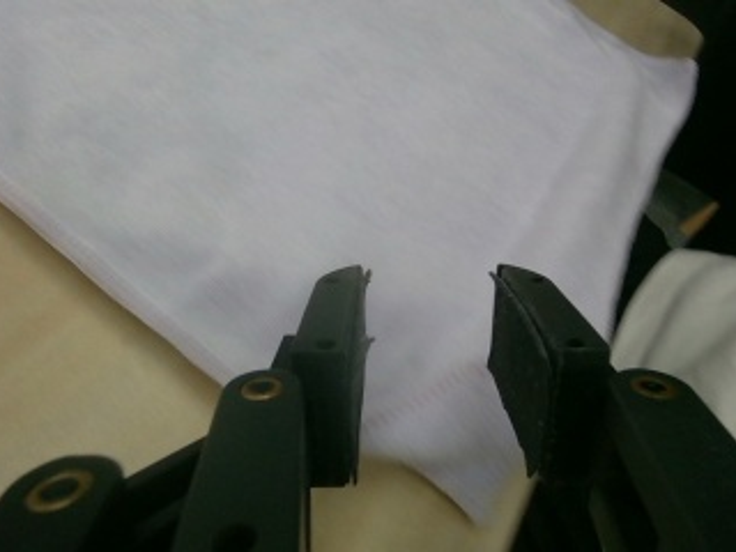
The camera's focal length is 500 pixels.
- Looking at this photo, what's the depth of the point at column 120, row 399?
- 13.9 centimeters
- What is the true 3D distance from the point at column 594, row 212 to the towel located at column 297, row 139?
- 14.3 centimeters
- Quick one: depth of the towel located at column 297, row 139?
- 21.1 centimeters
